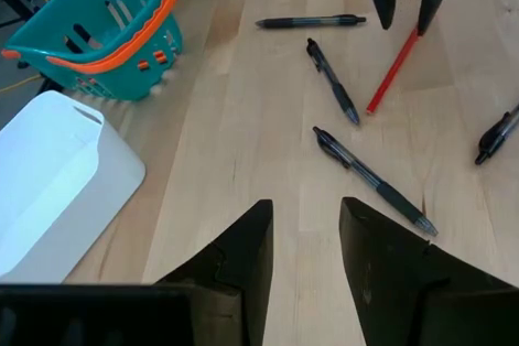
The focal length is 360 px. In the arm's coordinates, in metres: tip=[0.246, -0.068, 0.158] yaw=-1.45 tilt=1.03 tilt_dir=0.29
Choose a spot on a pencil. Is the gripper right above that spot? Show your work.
Pencil: at (393, 67)
Where the gripper would land: (351, 335)
Error right in the image ≈ 0.077 m
Error up in the image ≈ 0.236 m
Image right, in the arm's axes = (cos(yaw), sin(yaw)) = (cos(-1.45), sin(-1.45)) = (0.121, -0.993)
Image up, in the arm's axes = (-sin(yaw), cos(yaw)) = (0.993, 0.121)
Move = error right · image right + error up · image up = 0.077 · (0.121, -0.993) + 0.236 · (0.993, 0.121) = (0.244, -0.048) m
New position = tip + move = (0.246, -0.068) + (0.244, -0.048) = (0.490, -0.116) m
Length of the move = √(0.244² + (-0.048)²) = 0.249 m
Lined up (within 0.02 m)? 0.249 ≥ 0.02, so no
